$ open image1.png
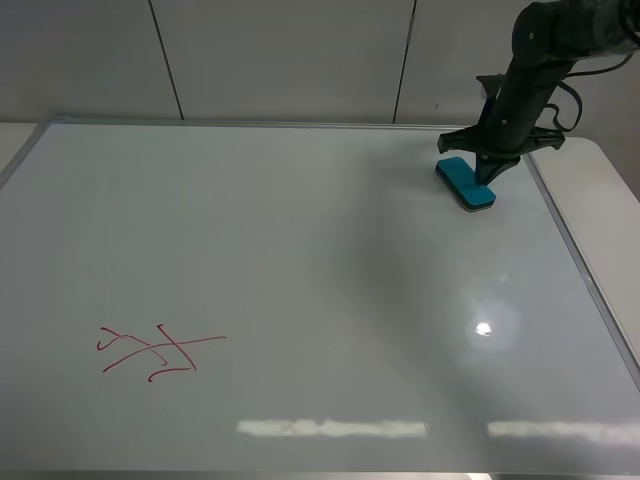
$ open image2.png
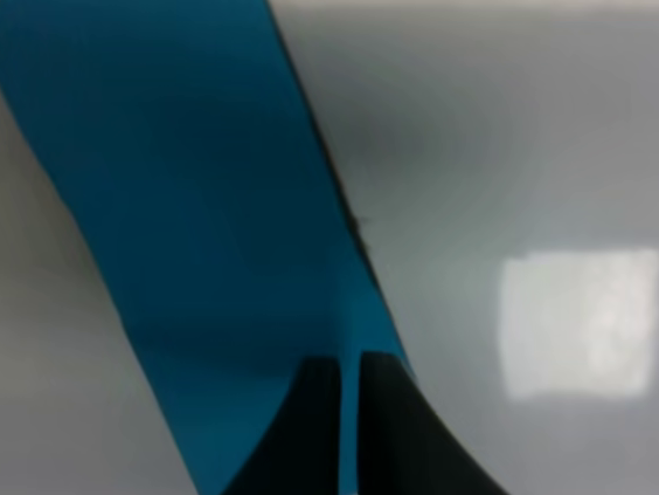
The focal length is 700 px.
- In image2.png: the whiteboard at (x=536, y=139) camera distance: 14.2 cm
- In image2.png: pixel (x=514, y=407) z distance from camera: 15.4 cm
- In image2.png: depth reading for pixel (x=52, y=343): 14.7 cm
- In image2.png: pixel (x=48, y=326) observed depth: 14.6 cm
